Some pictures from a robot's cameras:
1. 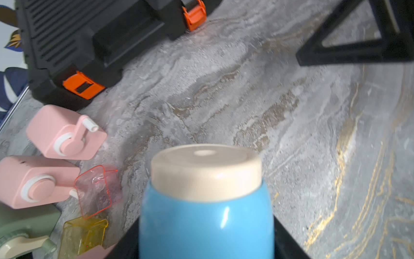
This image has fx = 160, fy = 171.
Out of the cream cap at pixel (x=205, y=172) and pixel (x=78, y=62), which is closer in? cream cap at pixel (x=205, y=172)
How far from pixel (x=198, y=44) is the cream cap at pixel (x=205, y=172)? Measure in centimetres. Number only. 28.0
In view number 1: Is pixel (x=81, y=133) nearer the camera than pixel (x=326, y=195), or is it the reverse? pixel (x=326, y=195)
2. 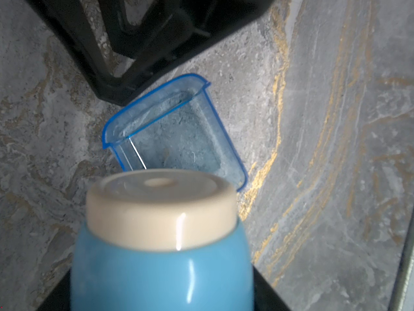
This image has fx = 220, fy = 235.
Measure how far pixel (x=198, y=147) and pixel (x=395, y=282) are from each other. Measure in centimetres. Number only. 14.3
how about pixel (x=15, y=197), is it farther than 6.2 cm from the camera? yes
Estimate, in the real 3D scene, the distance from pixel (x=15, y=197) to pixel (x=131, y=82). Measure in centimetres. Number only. 9.8
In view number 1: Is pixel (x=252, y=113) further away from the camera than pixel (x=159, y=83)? no
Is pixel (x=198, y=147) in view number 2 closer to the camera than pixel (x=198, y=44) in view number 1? yes
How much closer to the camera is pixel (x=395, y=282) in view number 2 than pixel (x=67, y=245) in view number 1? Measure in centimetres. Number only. 10.3
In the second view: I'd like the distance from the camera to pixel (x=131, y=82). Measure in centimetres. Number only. 9.3
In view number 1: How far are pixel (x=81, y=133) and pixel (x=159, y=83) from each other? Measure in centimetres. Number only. 13.8
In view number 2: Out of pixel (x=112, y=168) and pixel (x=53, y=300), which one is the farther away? pixel (x=112, y=168)
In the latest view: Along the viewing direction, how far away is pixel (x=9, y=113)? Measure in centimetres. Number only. 10.6
